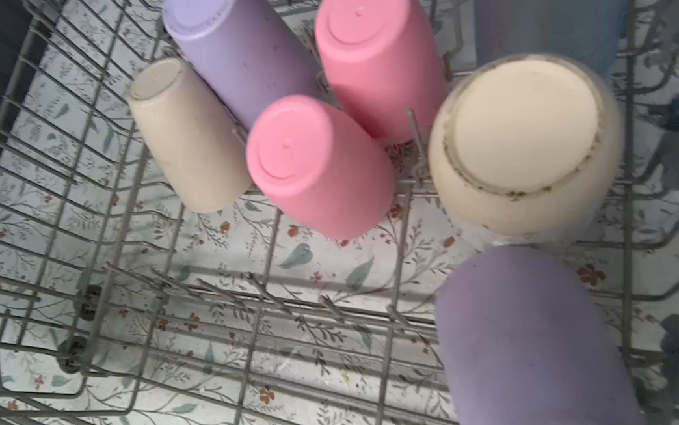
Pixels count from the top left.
In camera coordinates, the lilac cup at (x=538, y=390) has a depth of 168 millimeters.
Measured from the camera, the closer of the surface at (x=511, y=246) and the surface at (x=177, y=187) is the surface at (x=511, y=246).
The direct distance between the lilac cup at (x=538, y=390) and the surface at (x=524, y=129) works out to 112 millimeters.
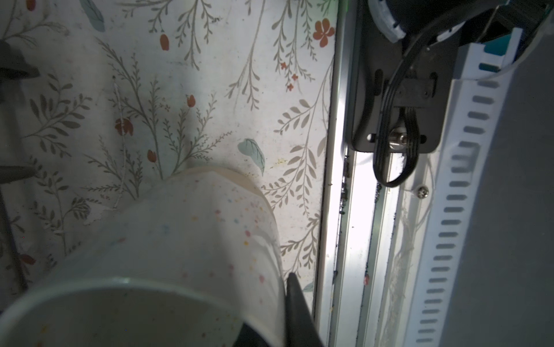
In camera coordinates, the surface at (x=313, y=139) has a depth of 148 millimeters.
Measured from the camera, the closer of the surface at (x=401, y=265) and the surface at (x=479, y=69) is the surface at (x=479, y=69).
The direct distance between the surface at (x=401, y=265) and the surface at (x=392, y=295) works out to 30 millimeters.
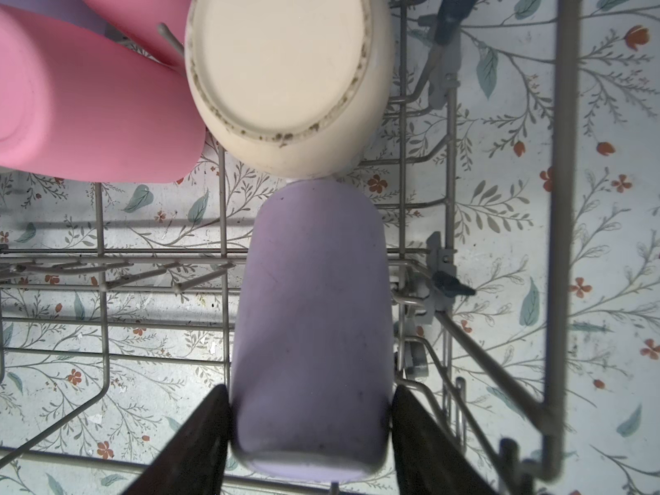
In camera coordinates, the tipped lilac cup at (x=312, y=300) has a depth of 99 millimeters.
Measured from the camera, the closer of the surface at (x=107, y=421) and the surface at (x=524, y=331) is the surface at (x=524, y=331).
The direct distance between the tipped lilac cup at (x=312, y=300) and the surface at (x=107, y=421) works out to 303 millimeters.
